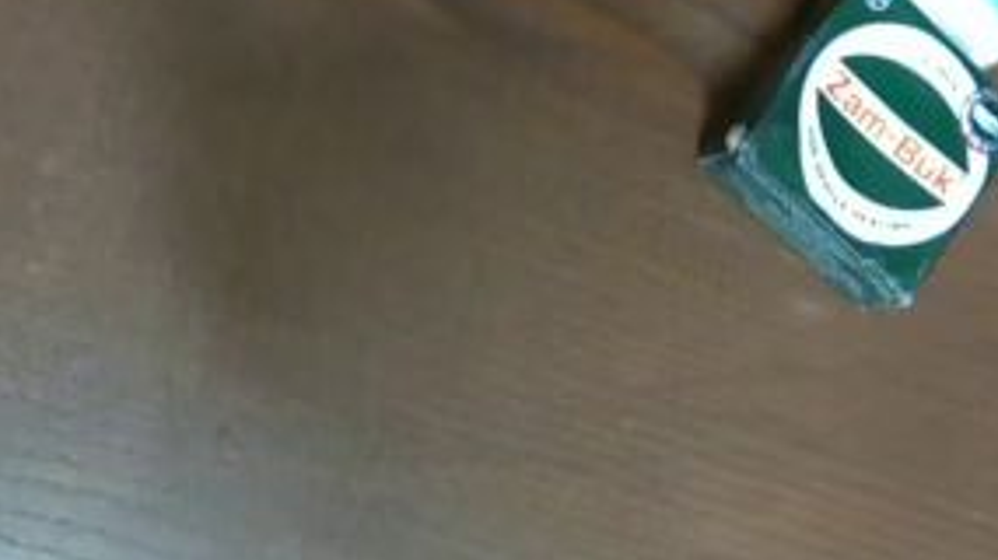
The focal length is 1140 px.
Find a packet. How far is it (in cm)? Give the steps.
Location: (870, 145)
Edges: (793, 247), (952, 42)
Apparent span = sqrt((952 - 793)**2 + (247 - 42)**2) = 259 px
True span ~ 6.6 cm
Depth = focal length * true span / apparent span = 1140 * 6.6 / 259 = 29.1 cm
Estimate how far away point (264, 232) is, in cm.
26.9
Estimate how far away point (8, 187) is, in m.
0.254
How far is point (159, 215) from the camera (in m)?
0.263
